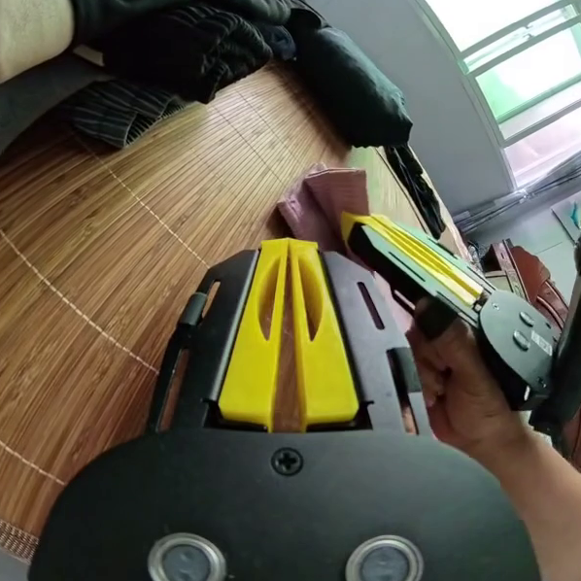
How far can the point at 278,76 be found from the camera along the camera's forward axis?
450mm

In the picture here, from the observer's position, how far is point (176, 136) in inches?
9.20

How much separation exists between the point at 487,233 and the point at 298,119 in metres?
3.00

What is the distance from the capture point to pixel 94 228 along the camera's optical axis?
6.32 inches

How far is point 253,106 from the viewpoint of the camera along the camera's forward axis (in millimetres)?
353

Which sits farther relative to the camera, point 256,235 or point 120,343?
point 256,235

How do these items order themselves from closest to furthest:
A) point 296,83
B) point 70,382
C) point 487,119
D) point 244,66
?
1. point 70,382
2. point 244,66
3. point 296,83
4. point 487,119

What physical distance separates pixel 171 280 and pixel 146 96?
0.477 feet

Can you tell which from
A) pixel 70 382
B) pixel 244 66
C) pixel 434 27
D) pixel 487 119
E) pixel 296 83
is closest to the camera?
pixel 70 382

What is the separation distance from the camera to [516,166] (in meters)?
2.09

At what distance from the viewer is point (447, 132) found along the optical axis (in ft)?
6.46

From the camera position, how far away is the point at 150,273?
18.8 centimetres

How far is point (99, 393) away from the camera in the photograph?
0.461 ft

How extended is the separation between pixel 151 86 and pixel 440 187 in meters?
2.87

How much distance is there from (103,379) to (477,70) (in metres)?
2.97

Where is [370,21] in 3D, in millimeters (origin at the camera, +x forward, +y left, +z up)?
(1436, -670, 2104)

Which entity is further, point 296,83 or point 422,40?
point 422,40

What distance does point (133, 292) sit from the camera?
0.574 feet

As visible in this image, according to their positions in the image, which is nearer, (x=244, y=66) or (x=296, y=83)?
(x=244, y=66)

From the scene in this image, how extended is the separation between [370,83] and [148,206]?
1.837 feet

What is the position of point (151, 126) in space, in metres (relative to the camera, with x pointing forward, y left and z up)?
(0.201, 0.129, 0.146)

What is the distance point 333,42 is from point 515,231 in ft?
9.68

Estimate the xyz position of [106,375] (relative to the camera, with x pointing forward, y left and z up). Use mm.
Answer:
(147, 115, -57)
